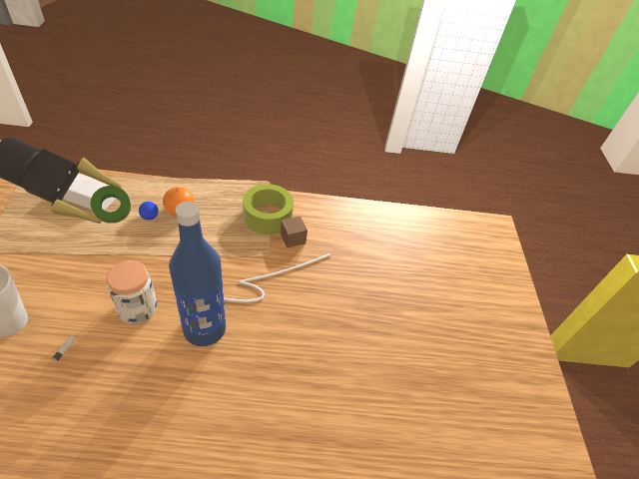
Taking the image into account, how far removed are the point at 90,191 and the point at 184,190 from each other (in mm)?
196

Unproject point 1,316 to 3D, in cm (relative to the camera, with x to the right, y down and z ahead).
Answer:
(-50.9, 12.4, 74.4)

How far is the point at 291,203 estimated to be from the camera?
1007mm

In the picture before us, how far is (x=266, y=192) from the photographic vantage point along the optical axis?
40.74 inches

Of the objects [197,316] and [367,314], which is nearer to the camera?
[197,316]

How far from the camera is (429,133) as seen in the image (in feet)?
8.378

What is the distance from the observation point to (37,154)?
2.487 ft

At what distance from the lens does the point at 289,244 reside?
0.981m

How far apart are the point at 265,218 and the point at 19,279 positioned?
47.2 centimetres

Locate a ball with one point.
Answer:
(148, 211)

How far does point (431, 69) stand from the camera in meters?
2.280

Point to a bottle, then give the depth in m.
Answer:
[197, 280], 0.677 m

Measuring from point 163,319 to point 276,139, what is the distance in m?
1.860

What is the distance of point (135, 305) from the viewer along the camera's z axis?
78.7 cm

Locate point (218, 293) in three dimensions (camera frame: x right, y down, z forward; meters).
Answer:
(-0.160, 0.086, 0.732)

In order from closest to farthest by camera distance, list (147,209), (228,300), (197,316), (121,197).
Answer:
(197,316) → (121,197) → (228,300) → (147,209)

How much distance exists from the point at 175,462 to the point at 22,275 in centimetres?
46.9

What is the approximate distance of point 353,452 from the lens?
28.49 inches

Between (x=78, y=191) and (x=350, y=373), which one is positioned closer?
(x=350, y=373)
